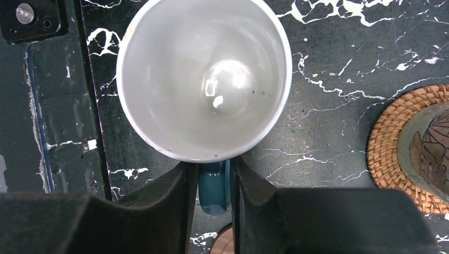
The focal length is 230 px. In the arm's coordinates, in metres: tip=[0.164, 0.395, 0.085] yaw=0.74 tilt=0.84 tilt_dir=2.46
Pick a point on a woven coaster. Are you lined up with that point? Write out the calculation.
Woven coaster: at (388, 175)
Where the gripper would land if it went straight down: (212, 156)
Gap right in the picture ≈ 0.139 m
Gap up in the picture ≈ -0.026 m
Picture right, in the arm's axes = (cos(yaw), sin(yaw)) = (cos(0.74), sin(0.74)) = (0.738, 0.674)
Picture up, in the arm's axes = (-sin(yaw), cos(yaw)) = (-0.674, 0.738)
Move = gap right × picture right + gap up × picture up = 0.139 × (0.738, 0.674) + (-0.026) × (-0.674, 0.738) = (0.120, 0.074) m
New position = tip + move = (0.164, 0.395) + (0.120, 0.074) = (0.284, 0.469) m
Distance to move = √(0.120² + 0.074²) = 0.141 m
Lined up (within 0.02 m)? 0.141 ≥ 0.02, so no
